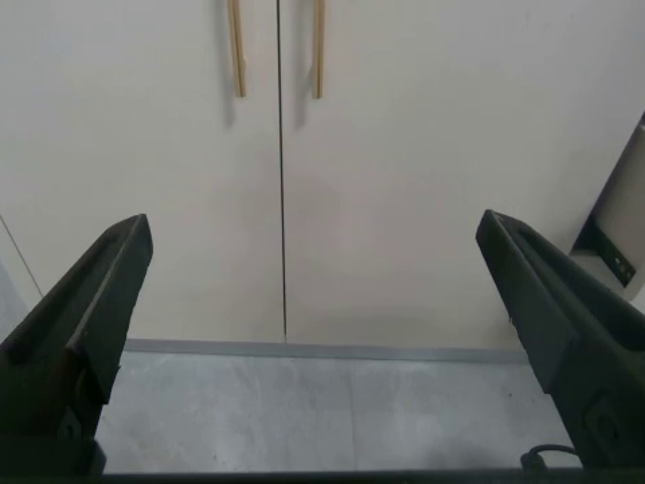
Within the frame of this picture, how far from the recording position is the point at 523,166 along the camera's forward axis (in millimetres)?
571

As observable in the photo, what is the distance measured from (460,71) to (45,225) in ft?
1.884

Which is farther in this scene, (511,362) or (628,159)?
(511,362)

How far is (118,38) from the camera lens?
0.444m

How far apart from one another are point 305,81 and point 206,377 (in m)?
0.588

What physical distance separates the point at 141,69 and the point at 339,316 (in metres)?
0.483

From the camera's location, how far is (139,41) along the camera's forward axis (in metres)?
0.448

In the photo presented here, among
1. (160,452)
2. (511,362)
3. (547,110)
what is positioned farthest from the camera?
(511,362)

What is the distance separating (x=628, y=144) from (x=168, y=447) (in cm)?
81.2

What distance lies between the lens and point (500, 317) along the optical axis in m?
0.759

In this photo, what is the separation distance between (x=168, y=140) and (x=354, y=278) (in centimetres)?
34.3

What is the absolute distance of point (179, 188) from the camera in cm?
57.0

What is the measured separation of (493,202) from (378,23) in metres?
0.283

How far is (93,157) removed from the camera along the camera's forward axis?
0.532 m

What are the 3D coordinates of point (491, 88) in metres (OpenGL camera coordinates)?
(0.184, 0.170, -0.504)

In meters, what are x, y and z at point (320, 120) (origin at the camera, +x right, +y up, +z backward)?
(-0.004, 0.142, -0.519)

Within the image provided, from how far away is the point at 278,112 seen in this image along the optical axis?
510 millimetres

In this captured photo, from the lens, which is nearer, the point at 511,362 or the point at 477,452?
the point at 477,452

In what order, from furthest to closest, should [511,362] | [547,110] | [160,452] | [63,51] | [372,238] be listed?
[511,362] > [160,452] > [372,238] > [547,110] > [63,51]

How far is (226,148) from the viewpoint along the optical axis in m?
0.536

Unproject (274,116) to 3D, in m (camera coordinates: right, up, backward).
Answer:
(-0.057, 0.147, -0.513)

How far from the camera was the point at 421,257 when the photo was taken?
0.670 metres
